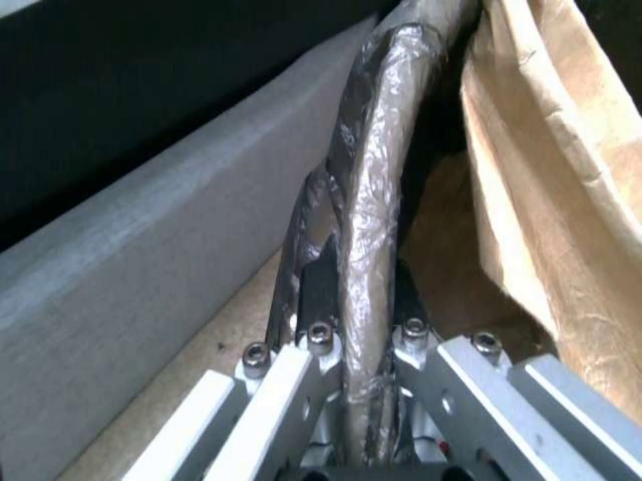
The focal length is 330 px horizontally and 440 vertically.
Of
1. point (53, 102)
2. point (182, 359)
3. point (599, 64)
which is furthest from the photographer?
point (182, 359)

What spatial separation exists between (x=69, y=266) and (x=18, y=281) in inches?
1.24

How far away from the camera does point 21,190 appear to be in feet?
0.788

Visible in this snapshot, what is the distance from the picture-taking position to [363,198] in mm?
103

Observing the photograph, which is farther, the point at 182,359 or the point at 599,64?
the point at 182,359

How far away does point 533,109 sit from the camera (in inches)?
4.10

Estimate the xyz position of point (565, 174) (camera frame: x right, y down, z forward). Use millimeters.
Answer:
(79, -16, 104)

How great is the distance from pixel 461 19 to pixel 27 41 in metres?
0.256

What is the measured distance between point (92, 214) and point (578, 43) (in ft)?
1.040

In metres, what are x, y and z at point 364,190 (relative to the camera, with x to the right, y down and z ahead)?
(0.014, -0.012, 0.103)

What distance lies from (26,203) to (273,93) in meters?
0.255

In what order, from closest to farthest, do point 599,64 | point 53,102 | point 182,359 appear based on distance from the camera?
point 599,64
point 53,102
point 182,359

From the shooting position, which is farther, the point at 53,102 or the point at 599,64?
the point at 53,102

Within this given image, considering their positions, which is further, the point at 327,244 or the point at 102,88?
the point at 102,88

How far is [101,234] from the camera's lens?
0.908 feet

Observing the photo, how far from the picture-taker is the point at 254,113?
381 millimetres

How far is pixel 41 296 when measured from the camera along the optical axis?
257 millimetres

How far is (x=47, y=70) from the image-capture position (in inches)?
8.72

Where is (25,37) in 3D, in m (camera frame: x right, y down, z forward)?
(-0.186, -0.096, 0.205)

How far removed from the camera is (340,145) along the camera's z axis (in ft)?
0.452

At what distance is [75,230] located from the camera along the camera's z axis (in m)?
0.261

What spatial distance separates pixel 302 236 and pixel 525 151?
0.284 ft

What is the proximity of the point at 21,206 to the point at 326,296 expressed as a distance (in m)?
0.264
